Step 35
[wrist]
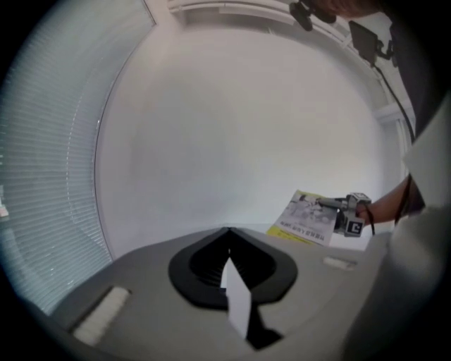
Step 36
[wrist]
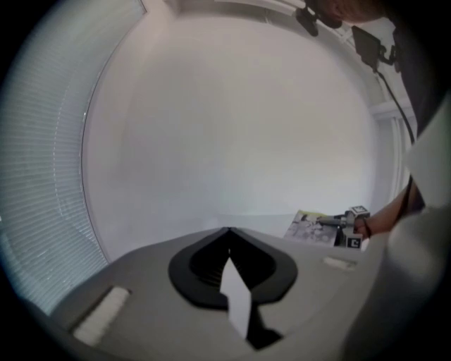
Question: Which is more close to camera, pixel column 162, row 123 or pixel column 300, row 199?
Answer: Pixel column 162, row 123.

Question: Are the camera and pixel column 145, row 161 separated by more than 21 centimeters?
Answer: Yes.

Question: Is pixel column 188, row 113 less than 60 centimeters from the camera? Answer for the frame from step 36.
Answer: Yes.

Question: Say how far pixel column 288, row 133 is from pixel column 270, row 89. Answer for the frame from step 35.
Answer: 38.4 centimeters.

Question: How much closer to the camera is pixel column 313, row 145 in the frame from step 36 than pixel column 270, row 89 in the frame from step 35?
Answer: 13.7 centimeters.

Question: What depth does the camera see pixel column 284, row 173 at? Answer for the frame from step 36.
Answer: 53.2 centimeters.

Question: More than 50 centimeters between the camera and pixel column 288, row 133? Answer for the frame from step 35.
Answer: Yes.

